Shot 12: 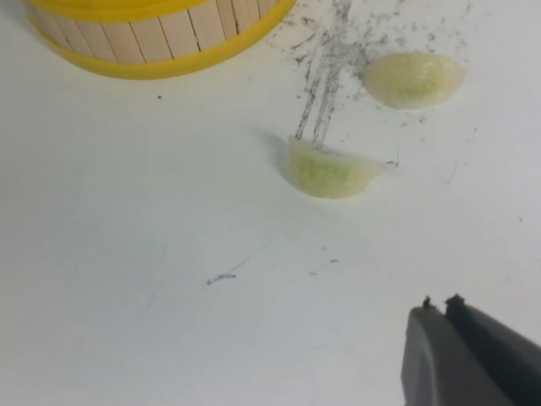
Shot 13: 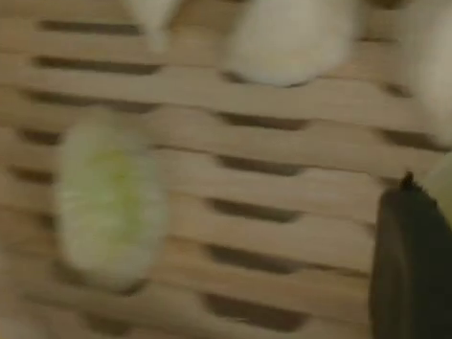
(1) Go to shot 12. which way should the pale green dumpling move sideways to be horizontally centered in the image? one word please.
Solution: Left
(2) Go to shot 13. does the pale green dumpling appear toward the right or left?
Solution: Left
